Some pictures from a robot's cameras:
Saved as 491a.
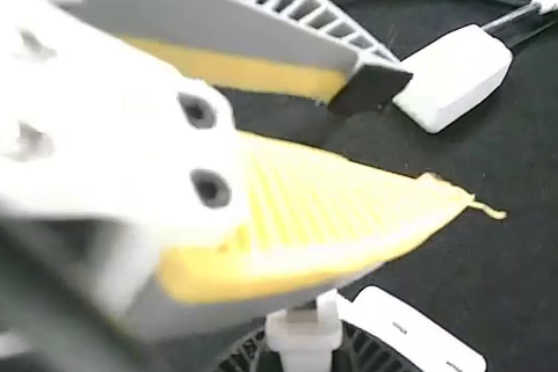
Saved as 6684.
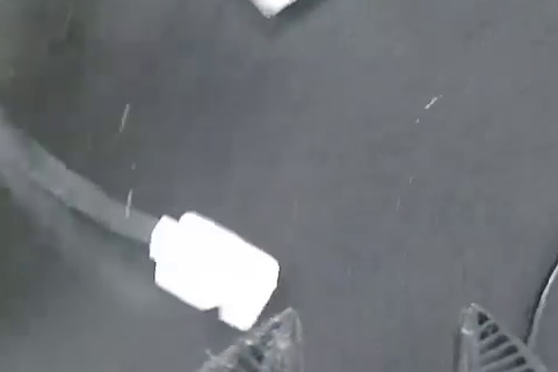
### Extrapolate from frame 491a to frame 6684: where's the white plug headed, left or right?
Left.

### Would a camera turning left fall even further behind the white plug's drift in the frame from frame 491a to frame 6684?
No.

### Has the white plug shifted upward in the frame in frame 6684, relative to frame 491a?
No.

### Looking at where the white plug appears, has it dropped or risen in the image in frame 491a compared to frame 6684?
Risen.

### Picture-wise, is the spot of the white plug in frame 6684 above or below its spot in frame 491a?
Below.

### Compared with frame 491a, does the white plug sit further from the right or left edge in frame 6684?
Right.

